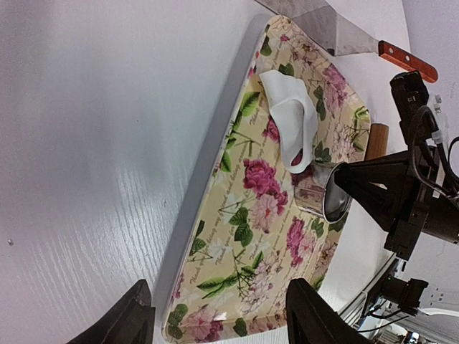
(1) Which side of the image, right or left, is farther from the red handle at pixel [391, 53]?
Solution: Left.
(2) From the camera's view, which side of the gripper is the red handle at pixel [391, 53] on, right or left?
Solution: Right.
